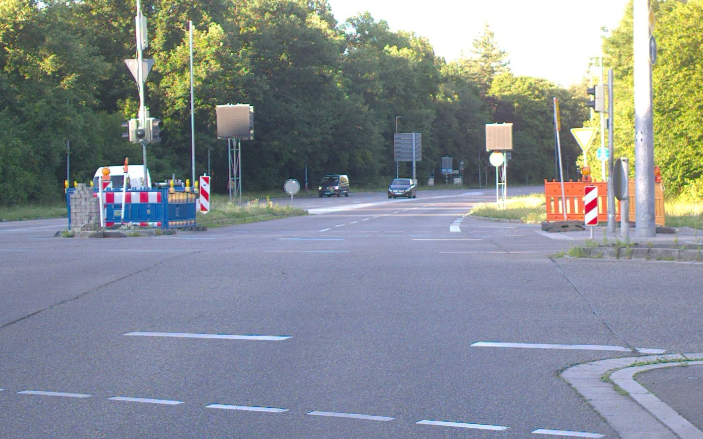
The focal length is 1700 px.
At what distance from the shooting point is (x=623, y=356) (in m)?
12.6

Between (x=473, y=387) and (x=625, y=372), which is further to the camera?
(x=625, y=372)

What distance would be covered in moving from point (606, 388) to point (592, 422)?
1588mm

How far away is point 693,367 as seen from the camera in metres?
12.1

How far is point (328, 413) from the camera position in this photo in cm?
1001

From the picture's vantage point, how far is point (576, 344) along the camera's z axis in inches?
524

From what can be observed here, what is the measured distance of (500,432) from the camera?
9.24m

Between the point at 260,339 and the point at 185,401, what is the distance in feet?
11.4

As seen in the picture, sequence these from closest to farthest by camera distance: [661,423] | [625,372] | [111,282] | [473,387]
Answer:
[661,423] → [473,387] → [625,372] → [111,282]

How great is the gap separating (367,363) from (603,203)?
70.2 feet

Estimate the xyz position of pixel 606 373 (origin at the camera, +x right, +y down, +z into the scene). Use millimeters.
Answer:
(1786, 1072, 11888)

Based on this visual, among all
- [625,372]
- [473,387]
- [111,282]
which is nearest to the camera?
[473,387]

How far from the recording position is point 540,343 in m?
13.4

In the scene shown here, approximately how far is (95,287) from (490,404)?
10.4 meters

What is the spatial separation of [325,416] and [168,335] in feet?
15.6

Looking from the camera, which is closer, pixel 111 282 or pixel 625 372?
pixel 625 372

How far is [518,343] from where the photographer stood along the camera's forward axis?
1343 cm

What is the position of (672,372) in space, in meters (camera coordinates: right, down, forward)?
(2.24, 1.07, 11.83)

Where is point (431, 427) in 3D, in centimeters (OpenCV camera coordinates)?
(44, 114, 941)

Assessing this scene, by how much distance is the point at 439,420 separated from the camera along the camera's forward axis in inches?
386

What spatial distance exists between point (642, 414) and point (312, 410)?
1.95 meters

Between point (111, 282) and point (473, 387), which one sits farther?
point (111, 282)

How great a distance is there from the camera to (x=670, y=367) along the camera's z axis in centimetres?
1218
